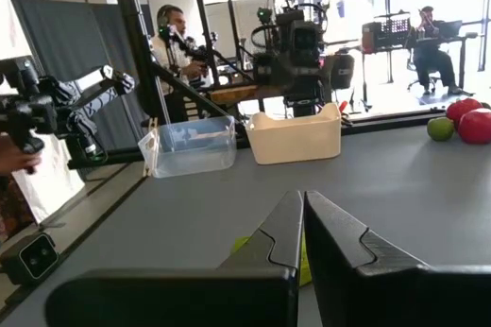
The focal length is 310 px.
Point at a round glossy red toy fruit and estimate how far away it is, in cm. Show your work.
Position in the image: (479, 125)
Endpoints: (478, 109), (478, 143)
Size in the image = 143 - 109 = 34 px
Actual size ~ 6.3 cm
Distance = focal length * actual size / size in the image = 310 * 6.3 / 34 = 57.4 cm
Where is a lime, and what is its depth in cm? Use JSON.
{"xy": [441, 127], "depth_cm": 60.0}
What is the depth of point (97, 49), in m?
2.31
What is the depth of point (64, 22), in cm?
205.9
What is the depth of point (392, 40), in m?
2.93
